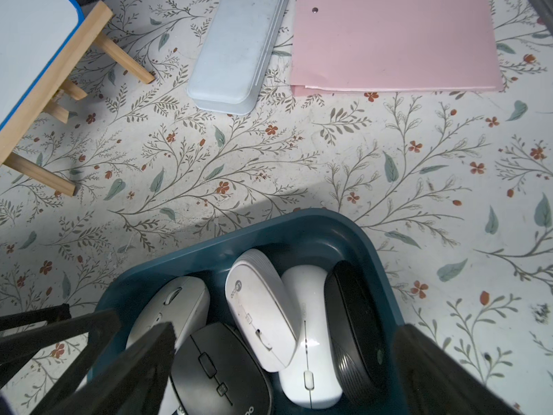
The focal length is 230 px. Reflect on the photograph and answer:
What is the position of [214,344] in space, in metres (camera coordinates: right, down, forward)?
(-0.050, 0.104, 0.194)

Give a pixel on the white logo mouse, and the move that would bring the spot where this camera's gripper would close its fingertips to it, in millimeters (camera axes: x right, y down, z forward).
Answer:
(258, 312), offset (-18, 27, 88)

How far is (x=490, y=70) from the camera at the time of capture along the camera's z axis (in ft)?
0.827

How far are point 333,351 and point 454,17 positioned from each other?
14.96 inches

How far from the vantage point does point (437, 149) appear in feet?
0.810

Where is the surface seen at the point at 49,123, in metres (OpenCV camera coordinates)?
(-0.356, -0.124, 0.379)

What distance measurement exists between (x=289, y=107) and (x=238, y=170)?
10.0 cm

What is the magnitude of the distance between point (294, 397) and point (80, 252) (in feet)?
0.990

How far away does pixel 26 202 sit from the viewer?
346mm

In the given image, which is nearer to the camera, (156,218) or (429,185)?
(429,185)

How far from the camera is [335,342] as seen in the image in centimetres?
16.7

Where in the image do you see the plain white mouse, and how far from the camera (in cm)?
(309, 373), 18.4 cm

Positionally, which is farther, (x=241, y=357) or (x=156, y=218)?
(x=156, y=218)

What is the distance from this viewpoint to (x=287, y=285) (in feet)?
0.673

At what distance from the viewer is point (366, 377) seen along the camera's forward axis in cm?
15.4

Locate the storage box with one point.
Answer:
(287, 224)

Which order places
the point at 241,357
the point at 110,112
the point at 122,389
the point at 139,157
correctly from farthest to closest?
1. the point at 110,112
2. the point at 139,157
3. the point at 241,357
4. the point at 122,389

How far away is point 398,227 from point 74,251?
0.392 m

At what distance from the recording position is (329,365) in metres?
0.181

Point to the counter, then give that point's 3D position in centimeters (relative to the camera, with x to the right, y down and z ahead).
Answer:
(467,215), at (19.2, 0.7, 22.6)

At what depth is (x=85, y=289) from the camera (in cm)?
29.2
